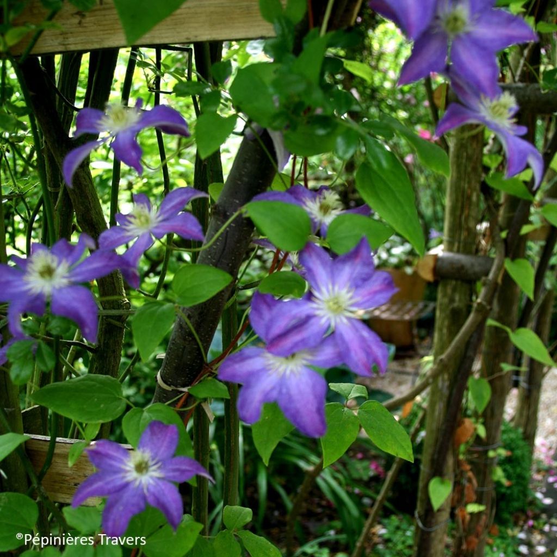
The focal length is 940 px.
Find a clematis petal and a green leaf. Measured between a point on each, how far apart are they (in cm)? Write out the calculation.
Clematis petal: pixel (304, 401), depth ≈ 71.8 cm
Green leaf: pixel (390, 193), depth ≈ 78.1 cm
Offset across the image ≈ 18.1 cm
Depth offset = 78.1 − 71.8 = 6.3 cm
Distance = √(offset across the image² + depth offset²) = √(18.1² + 6.3²) = 19.2 cm
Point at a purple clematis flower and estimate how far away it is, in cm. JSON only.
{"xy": [280, 372], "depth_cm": 73.5}
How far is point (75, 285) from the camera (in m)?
0.732
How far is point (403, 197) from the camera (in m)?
0.779
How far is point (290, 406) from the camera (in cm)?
71.9
